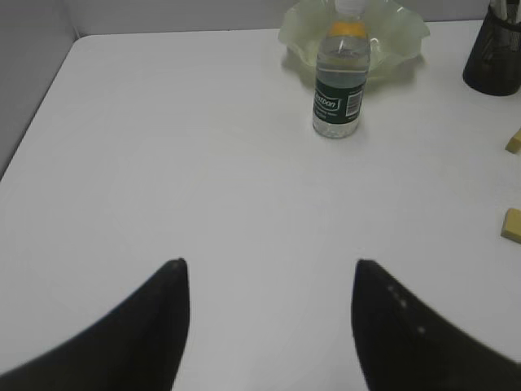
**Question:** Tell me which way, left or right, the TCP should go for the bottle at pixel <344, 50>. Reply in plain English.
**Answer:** Relative to my fingers, the bottle at pixel <344, 50> is on my right.

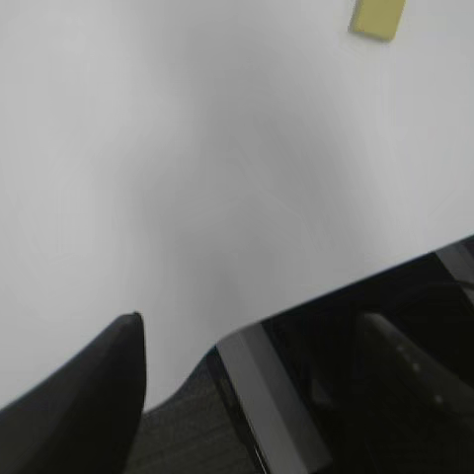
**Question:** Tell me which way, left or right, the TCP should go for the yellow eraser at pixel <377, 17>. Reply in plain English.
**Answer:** Relative to my fingers, the yellow eraser at pixel <377, 17> is on my right.

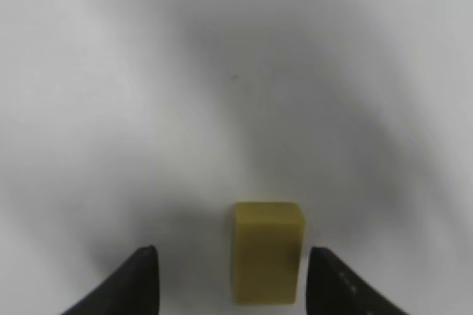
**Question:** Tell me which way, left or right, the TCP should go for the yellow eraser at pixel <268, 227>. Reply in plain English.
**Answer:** Relative to my fingers, the yellow eraser at pixel <268, 227> is on my right.

